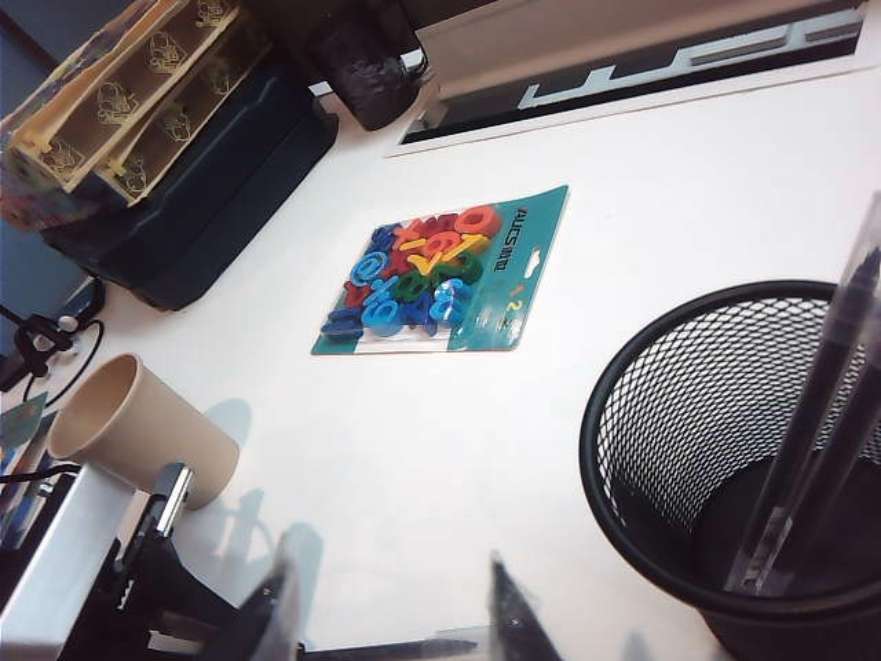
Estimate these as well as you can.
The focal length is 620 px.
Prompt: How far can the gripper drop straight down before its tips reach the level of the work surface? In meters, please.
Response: 0.168 metres

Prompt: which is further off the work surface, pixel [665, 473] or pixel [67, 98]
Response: pixel [67, 98]

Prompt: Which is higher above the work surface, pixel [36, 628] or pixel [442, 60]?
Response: pixel [36, 628]

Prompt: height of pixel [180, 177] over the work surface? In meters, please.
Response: 0.089 metres

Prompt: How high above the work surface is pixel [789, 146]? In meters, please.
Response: 0.000 metres

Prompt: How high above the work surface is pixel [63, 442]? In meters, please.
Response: 0.087 metres

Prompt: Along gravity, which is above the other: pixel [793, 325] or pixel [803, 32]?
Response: pixel [793, 325]

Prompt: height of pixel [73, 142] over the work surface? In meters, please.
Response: 0.164 metres

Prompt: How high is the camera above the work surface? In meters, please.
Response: 0.245 metres

